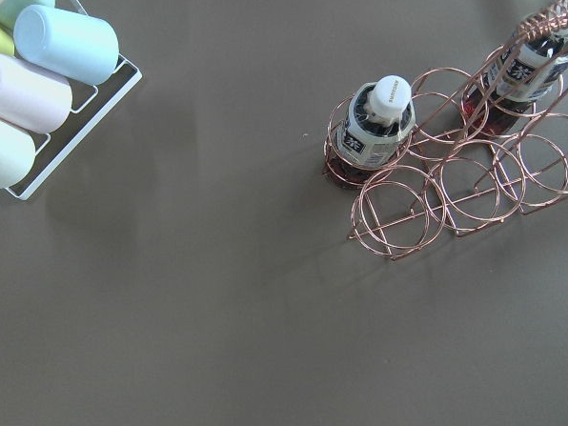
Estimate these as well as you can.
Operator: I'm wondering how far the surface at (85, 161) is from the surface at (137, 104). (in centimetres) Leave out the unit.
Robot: 10.2
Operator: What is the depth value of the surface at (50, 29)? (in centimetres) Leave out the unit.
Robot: 44.3
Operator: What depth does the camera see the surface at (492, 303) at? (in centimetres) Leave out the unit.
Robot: 53.2
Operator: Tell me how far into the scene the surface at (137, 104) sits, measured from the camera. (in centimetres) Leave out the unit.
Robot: 59.4
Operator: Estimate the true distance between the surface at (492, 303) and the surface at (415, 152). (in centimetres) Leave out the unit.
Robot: 20.8
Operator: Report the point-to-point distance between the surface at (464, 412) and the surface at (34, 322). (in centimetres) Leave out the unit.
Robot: 51.6
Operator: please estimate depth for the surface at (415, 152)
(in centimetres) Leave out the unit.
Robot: 57.5
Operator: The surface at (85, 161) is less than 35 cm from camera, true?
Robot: no
